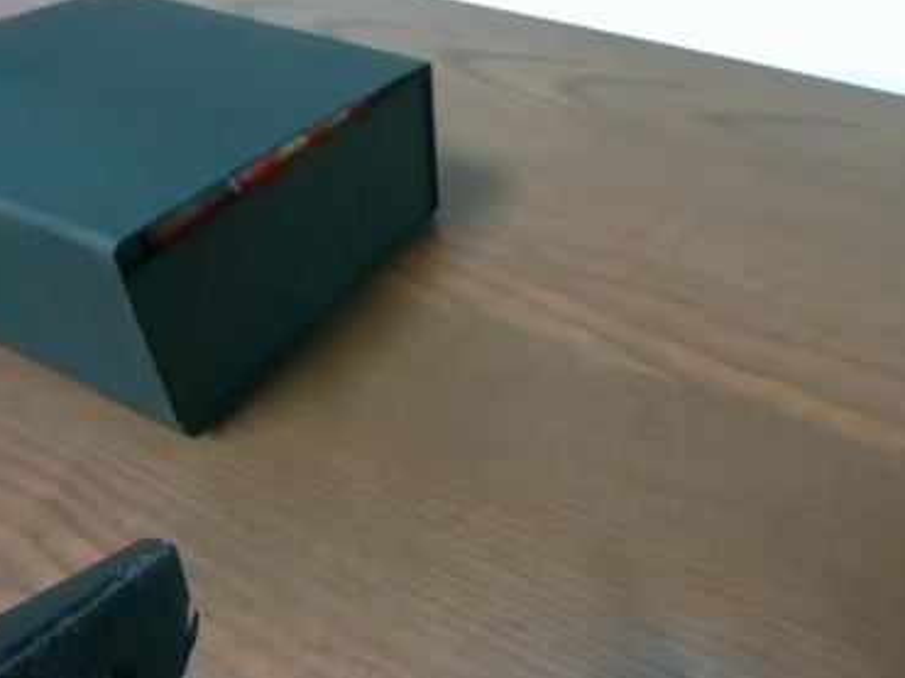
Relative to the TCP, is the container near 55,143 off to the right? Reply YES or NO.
NO
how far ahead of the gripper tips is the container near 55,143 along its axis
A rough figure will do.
For the fingertips to be even with the container near 55,143, the arm must advance 9 in.
